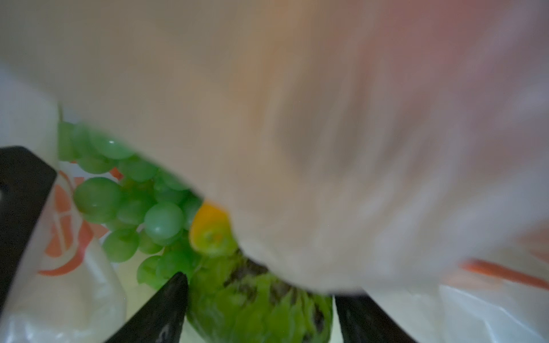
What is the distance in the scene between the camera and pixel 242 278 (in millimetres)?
79

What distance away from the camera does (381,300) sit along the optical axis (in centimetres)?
13.2

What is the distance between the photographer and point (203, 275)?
0.082 metres

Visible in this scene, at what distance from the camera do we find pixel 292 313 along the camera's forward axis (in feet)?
0.245

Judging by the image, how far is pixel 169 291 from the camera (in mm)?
79

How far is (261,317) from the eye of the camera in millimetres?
74

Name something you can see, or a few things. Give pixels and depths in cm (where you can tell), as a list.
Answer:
- green bumpy fruit (255,306): 7.5 cm
- yellow-orange fruit (208,226)

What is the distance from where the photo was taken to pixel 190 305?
0.081 meters

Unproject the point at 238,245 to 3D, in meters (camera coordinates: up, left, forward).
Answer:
(-0.030, 0.011, 0.085)

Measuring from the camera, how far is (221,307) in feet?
0.250
